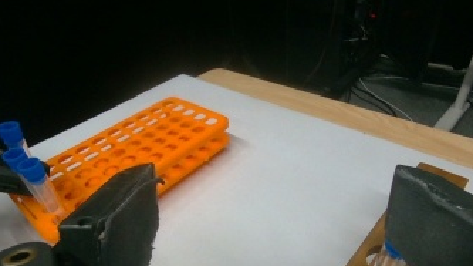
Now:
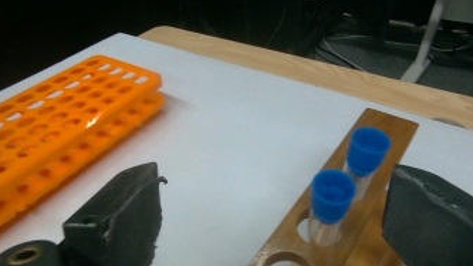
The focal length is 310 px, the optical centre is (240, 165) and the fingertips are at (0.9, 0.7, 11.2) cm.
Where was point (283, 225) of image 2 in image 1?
[354, 259]
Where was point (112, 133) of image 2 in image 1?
[186, 166]
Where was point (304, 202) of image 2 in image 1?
[371, 240]
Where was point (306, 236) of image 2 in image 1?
out of view
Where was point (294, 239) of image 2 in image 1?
out of view
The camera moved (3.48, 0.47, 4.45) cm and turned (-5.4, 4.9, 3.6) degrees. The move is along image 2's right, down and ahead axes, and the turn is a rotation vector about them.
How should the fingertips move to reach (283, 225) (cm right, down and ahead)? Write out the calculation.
Match in image 1: (354, 259)
Lens distortion: small
Without the rotation = (354, 259) rotated by (5.4, -4.9, -3.6) degrees = (327, 220)
Parallax in x = 327 - 283 = 44 px
Pixels from centre = 327 - 240 = 87 px
Depth = (focal length · move right - pixels from centre · move ahead) / parallax = (310 · 3.48 - 87 · 4.45) / 44 = (1078.8 - 387.15) / 44 = 691.65 / 44 = 15.7 cm
Right of the camera = (x - centre x) · depth / focal length = (283 - 240) · 15.7 / 310 = 2.2 cm
Down from the camera = (y - centre y) · depth / focal length = (225 - 165) · 15.7 / 310 = 3.0 cm
Offset = (right, down, depth) - fingertips = (2.2, 3.0, 15.7) - (0.9, 0.7, 11.2) = (1.3, 2.3, 4.5) cm
Is that point where the fingertips would close? no
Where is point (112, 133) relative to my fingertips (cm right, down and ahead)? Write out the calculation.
Match in image 1: (186, 166)
Lens distortion: small
Without the rotation = (186, 166) rotated by (5.4, -4.9, -3.6) degrees = (157, 141)
Parallax in x = 157 - 112 = 45 px
Pixels from centre = 157 - 240 = -83 px
Depth = (focal length · move right - pixels from centre · move ahead) / parallax = (310 · 3.48 - (-83) · 4.45) / 45 = (1078.8 - (-369.35)) / 45 = 1448.15 / 45 = 32.2 cm
Right of the camera = (x - centre x) · depth / focal length = (112 - 240) · 32.2 / 310 = -13.3 cm
Down from the camera = (y - centre y) · depth / focal length = (133 - 165) · 32.2 / 310 = -3.3 cm
Offset = (right, down, depth) - fingertips = (-13.3, -3.3, 32.2) - (0.9, 0.7, 11.2) = (-14.2, -4.0, 21.0) cm
Is that point where the fingertips would close? no
